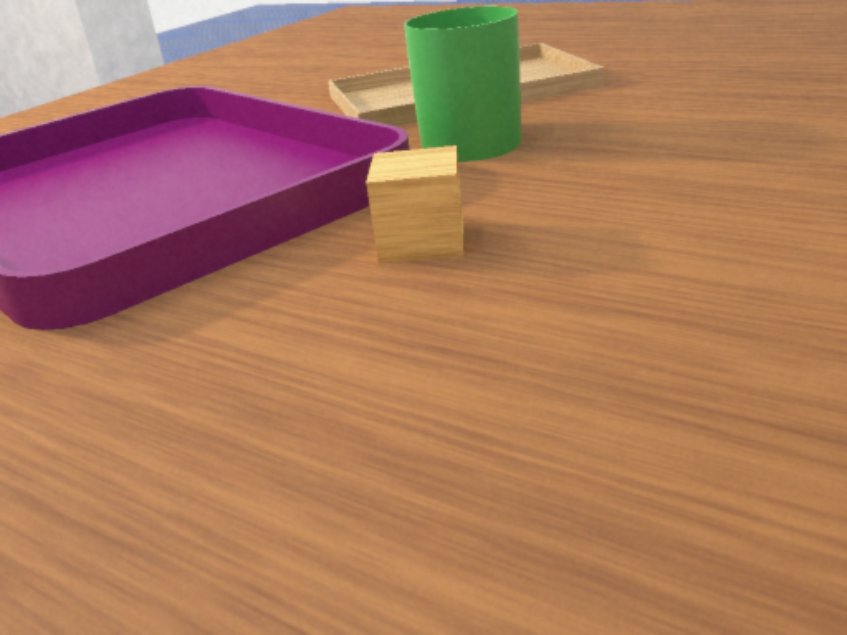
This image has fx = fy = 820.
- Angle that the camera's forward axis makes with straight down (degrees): 61
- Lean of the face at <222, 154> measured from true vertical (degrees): 90
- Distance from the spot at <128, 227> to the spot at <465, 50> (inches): 9.0
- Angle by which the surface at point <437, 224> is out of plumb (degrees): 0
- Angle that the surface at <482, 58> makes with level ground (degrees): 89
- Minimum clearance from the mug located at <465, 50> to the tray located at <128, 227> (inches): 0.9
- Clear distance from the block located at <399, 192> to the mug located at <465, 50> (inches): 3.9
